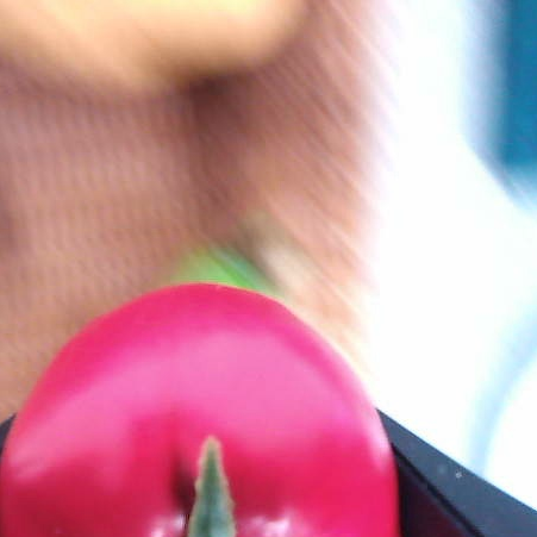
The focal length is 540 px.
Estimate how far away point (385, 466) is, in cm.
8.4
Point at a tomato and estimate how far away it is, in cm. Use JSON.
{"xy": [195, 430], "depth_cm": 7.6}
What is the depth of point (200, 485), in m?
0.070
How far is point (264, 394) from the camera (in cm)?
7.9
